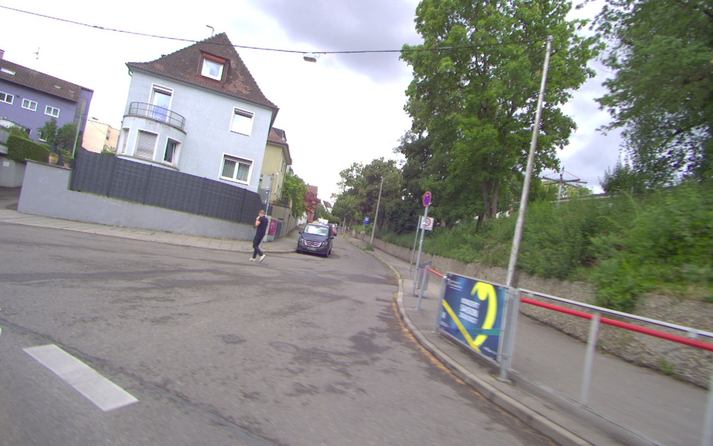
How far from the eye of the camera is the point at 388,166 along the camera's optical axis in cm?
5273

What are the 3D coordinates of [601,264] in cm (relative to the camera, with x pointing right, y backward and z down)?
(591, -910, 96)

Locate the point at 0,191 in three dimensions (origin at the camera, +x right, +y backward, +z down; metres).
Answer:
(-21.73, -23.23, -1.87)

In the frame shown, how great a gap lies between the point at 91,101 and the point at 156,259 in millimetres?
51699

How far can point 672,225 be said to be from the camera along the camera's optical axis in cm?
700

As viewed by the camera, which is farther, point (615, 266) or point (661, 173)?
point (661, 173)

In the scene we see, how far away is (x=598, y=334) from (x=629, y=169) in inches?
473

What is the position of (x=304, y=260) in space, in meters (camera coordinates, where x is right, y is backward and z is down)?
(-2.48, -18.10, 1.74)

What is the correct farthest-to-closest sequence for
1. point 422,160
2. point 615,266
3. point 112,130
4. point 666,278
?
point 112,130
point 422,160
point 615,266
point 666,278

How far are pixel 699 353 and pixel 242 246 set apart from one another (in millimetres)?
16893

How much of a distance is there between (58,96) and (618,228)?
54.7 meters

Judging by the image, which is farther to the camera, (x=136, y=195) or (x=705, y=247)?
(x=136, y=195)

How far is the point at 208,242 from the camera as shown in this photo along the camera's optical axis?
57.5 feet

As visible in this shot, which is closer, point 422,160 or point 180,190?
point 180,190

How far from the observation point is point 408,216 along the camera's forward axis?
40588 mm

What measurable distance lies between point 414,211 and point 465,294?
34.0 m

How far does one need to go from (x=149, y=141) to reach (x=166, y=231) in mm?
6134

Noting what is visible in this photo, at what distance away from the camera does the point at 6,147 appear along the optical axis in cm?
2355

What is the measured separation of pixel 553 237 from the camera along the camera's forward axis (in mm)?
11978

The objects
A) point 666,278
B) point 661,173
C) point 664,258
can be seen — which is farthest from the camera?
point 661,173

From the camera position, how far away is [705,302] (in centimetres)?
570

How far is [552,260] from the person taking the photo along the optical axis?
9762 mm

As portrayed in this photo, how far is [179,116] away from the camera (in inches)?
898
